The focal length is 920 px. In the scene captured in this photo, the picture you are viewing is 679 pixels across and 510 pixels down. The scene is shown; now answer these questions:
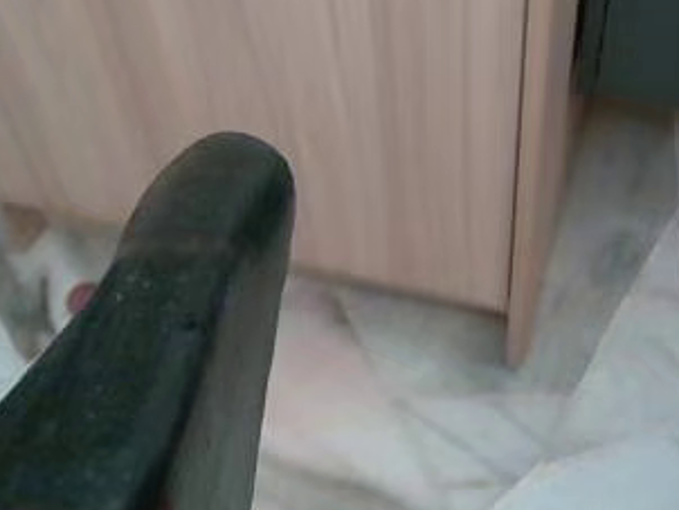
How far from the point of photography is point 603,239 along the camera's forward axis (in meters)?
1.003

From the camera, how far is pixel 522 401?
882 millimetres

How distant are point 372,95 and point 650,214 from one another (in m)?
0.476

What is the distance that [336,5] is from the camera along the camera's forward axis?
63.6cm

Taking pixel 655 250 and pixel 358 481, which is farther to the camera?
pixel 655 250

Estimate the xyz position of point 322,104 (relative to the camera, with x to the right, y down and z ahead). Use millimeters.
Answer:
(-13, -120, 718)

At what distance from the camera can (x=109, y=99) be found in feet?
2.649

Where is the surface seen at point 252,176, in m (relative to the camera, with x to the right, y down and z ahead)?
(-0.009, -0.008, 0.096)

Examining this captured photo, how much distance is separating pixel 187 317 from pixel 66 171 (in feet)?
2.913

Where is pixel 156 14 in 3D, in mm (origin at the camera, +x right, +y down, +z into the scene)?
(-141, -187, 707)

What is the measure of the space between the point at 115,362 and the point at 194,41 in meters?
0.677

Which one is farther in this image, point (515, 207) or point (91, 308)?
point (515, 207)

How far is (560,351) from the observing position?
0.915 metres

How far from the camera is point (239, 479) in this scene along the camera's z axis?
0.087 m

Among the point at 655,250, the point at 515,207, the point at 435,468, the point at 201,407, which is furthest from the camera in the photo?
the point at 655,250

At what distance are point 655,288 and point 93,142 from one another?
0.590 m

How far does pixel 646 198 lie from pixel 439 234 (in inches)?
14.58

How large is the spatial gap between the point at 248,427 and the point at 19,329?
3.160 ft

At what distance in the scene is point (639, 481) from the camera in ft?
2.685

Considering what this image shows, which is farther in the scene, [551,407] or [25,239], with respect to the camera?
[25,239]

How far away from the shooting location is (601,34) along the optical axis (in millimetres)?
768

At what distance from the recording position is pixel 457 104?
668 mm

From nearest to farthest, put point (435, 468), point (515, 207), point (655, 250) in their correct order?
point (515, 207) < point (435, 468) < point (655, 250)
